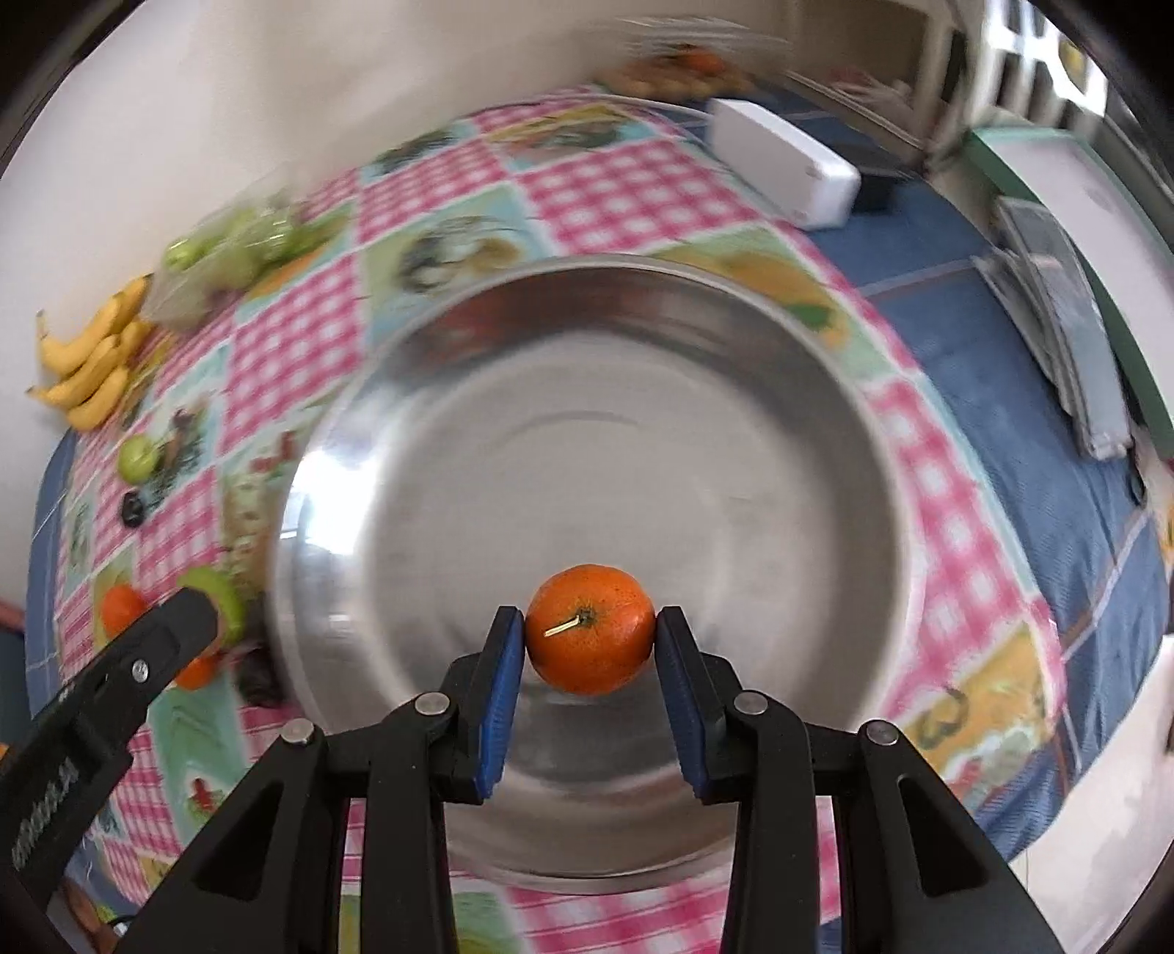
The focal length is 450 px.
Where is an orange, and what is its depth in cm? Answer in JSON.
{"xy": [591, 628], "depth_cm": 11.1}
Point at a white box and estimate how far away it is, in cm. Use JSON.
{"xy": [786, 169], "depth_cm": 19.2}
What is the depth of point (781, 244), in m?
0.207
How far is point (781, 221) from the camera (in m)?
0.214
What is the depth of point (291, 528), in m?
0.156
